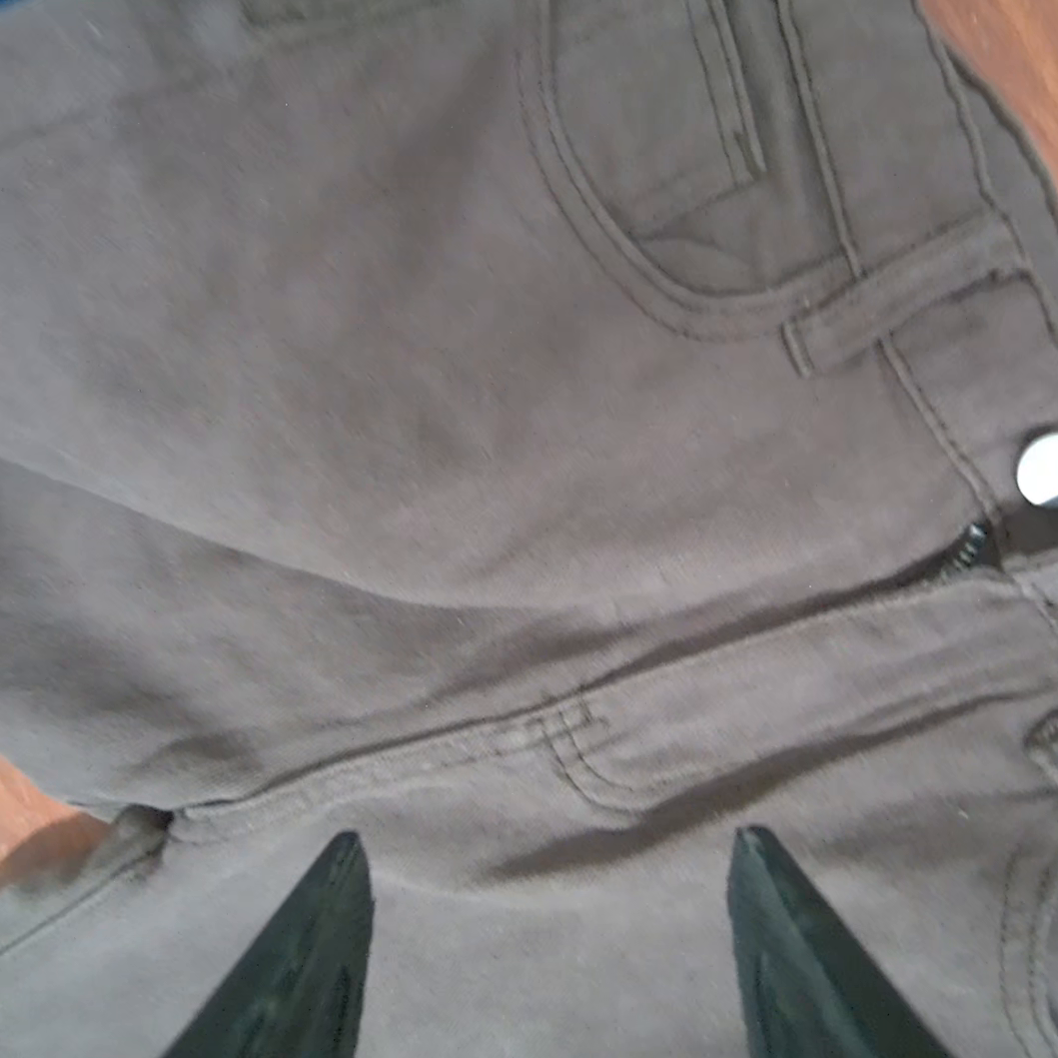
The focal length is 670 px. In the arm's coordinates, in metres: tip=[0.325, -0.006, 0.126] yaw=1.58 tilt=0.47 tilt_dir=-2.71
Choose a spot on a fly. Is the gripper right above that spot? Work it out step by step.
Fly: pixel (668, 641)
Spot straight below the gripper: (644, 667)
Gap right in the picture: about 0.007 m
Gap up in the picture: about 0.009 m
Picture right, in the arm's axes = (cos(yaw), sin(yaw)) = (cos(1.58), sin(1.58)) = (-0.009, 1.000)
Picture up, in the arm's axes = (-sin(yaw), cos(yaw)) = (-1.000, -0.009)
Move = gap right * picture right + gap up * picture up = 0.007 * (-0.009, 1.000) + 0.009 * (-1.000, -0.009) = (-0.009, 0.007) m
Target = tip + move = (0.325, -0.006) + (-0.009, 0.007) = (0.316, 0.001) m
Distance to move = sqrt((-0.009)^2 + 0.007^2) = 0.011 m
Lined up (within 0.02 m)? 0.011 < 0.02, so yes
